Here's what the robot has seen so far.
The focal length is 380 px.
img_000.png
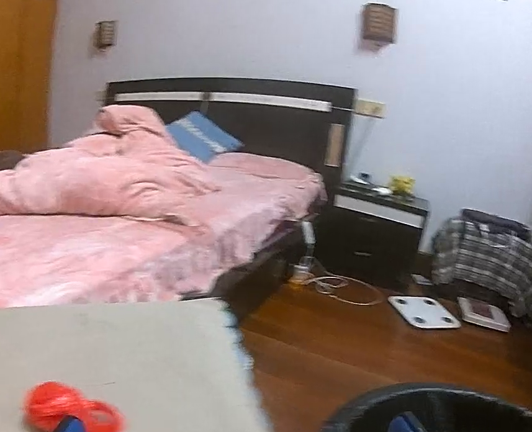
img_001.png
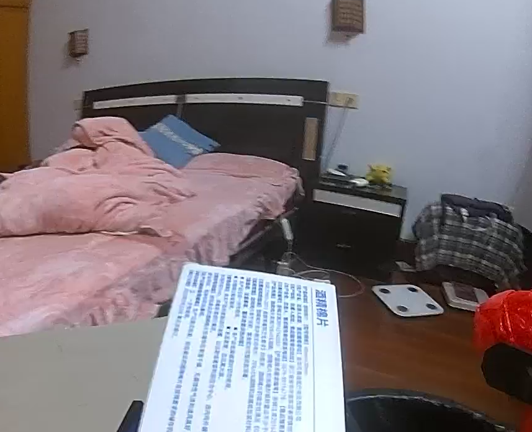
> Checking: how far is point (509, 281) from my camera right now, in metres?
1.77
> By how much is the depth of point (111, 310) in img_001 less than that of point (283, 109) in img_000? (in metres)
1.46
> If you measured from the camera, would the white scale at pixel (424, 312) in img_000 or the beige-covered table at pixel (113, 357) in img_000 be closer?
beige-covered table
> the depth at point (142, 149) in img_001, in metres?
1.74
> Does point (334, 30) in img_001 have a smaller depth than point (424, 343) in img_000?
nope
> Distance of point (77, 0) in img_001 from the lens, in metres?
2.65
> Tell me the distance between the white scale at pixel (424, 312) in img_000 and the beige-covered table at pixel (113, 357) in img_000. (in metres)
1.63
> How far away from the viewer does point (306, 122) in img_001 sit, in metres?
2.22
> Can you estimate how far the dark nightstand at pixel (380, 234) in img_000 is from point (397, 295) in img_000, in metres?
0.33
